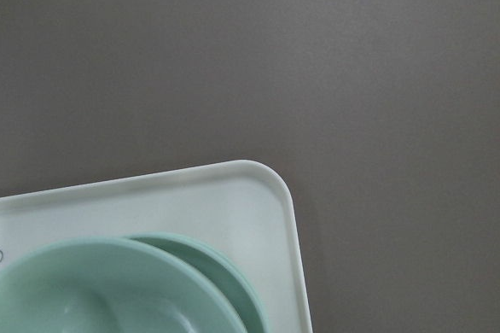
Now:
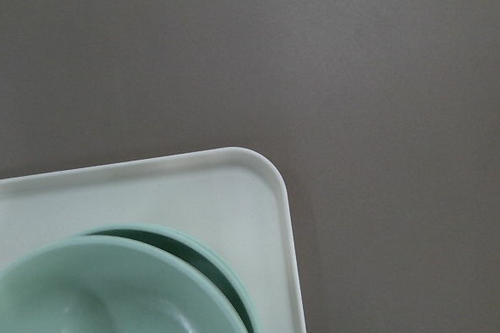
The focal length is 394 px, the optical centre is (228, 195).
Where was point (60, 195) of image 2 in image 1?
[82, 206]
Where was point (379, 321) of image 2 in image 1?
[381, 321]
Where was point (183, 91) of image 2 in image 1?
[194, 109]
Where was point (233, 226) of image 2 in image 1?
[243, 233]
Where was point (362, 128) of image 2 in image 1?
[362, 140]
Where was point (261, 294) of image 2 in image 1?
[270, 296]
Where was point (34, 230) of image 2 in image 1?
[58, 240]
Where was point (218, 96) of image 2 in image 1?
[227, 112]
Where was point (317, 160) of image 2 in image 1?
[321, 170]
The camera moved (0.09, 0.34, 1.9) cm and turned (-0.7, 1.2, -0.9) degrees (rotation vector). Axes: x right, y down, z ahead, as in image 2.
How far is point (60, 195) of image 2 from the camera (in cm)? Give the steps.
Match in image 1: (82, 206)
Lens distortion: small
Corrected for the turn = (82, 206) rotated by (0.7, -1.2, 0.9) degrees = (72, 199)
Shift in x = 72 − 60 = 12 px
Pixels from centre = 72 − 228 = -156 px
Depth = (focal length × move right − pixels from centre × move ahead) / shift = (394 × 0.09 − (-156) × 1.9) / 12 = (35.46 − (-296.4)) / 12 = 331.86 / 12 = 27.7 cm
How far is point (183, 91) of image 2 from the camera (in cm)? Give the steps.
Match in image 1: (194, 109)
Lens distortion: small
Corrected for the turn = (194, 109) rotated by (0.7, -1.2, 0.9) degrees = (187, 103)
Shift in y = 103 − 91 = 12 px
Pixels from centre = 103 − 195 = -92 px
Depth = (focal length × move down − pixels from centre × move ahead) / shift = (394 × 0.34 − (-92) × 1.9) / 12 = (133.96 − (-174.8)) / 12 = 308.76 / 12 = 25.7 cm
